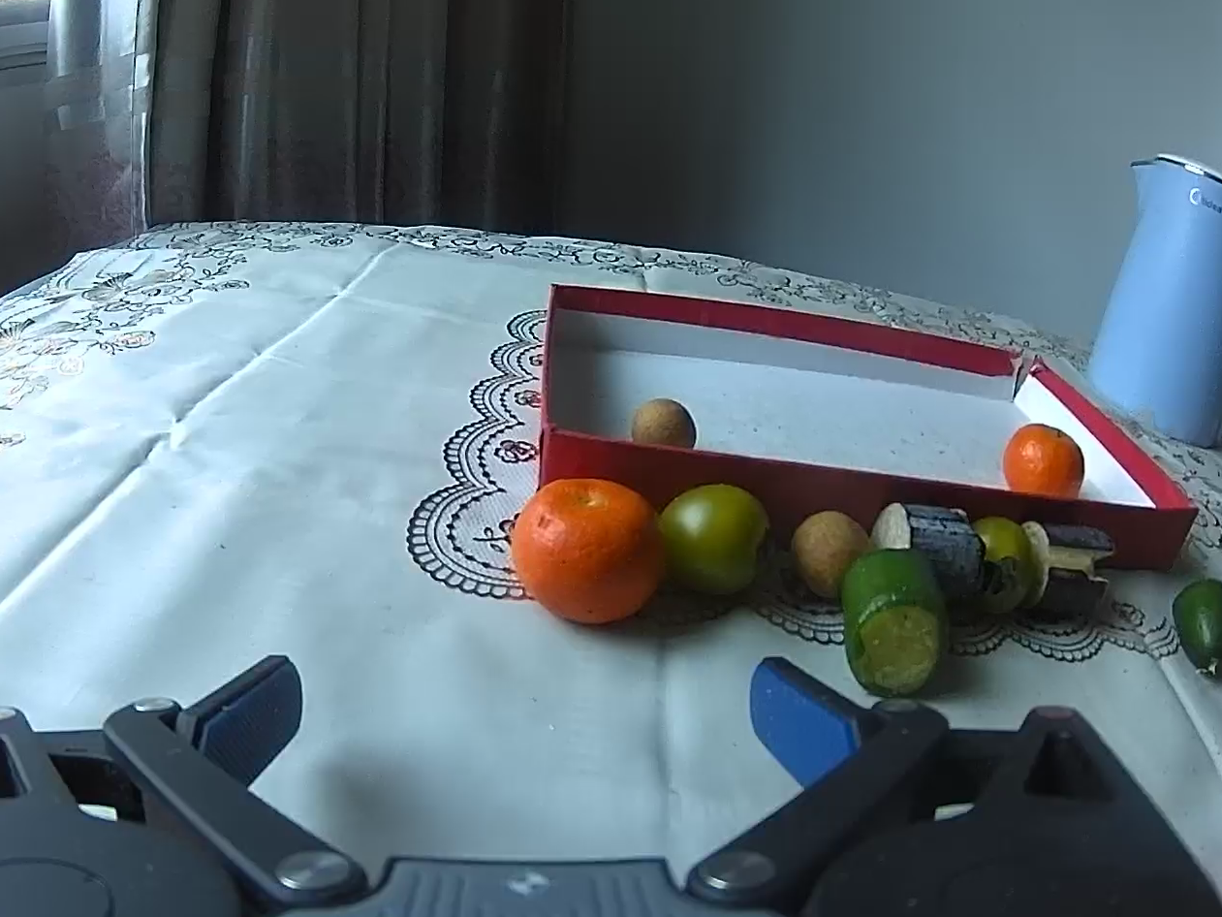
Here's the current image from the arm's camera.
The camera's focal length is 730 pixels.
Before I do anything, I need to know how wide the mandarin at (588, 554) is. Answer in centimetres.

around 4.3 cm

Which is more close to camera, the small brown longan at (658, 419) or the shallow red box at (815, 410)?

the small brown longan

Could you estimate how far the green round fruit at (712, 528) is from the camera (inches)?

around 8.2 in

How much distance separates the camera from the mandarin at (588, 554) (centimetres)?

around 19.4 cm

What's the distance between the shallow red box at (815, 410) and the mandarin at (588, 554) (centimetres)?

around 21.1 cm

